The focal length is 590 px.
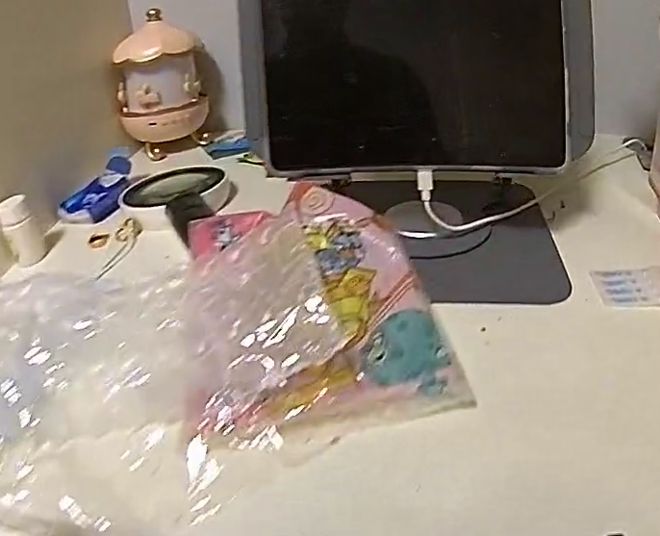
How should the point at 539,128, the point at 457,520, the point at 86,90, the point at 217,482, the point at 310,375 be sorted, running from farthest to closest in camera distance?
the point at 86,90, the point at 539,128, the point at 310,375, the point at 217,482, the point at 457,520

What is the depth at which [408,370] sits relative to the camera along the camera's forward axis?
314 millimetres

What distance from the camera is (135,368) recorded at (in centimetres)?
34.9

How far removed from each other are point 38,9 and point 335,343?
0.495m

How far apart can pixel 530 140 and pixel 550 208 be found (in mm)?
123

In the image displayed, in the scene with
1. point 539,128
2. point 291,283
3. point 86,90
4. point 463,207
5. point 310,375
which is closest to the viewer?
point 310,375

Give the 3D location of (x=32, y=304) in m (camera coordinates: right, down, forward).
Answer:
(-0.199, 0.017, 0.359)

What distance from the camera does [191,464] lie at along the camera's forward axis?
0.932 feet

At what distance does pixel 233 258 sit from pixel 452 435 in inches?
7.19

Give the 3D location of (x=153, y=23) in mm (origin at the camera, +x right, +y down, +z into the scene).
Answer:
(-211, -306, 656)

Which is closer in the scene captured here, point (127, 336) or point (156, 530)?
point (156, 530)

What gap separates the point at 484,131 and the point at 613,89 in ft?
1.243

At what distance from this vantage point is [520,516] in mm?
239

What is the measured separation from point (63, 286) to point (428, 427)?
256 mm

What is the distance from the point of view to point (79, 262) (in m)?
0.499

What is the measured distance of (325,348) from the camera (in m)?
0.311

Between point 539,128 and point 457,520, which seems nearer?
point 457,520

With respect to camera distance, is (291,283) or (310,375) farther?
(291,283)

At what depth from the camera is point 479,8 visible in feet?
1.237

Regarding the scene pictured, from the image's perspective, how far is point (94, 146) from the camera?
65.3 cm

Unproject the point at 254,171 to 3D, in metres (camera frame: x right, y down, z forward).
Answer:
(-0.080, -0.105, 0.628)

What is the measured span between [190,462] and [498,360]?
0.602 feet

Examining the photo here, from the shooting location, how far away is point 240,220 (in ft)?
1.372
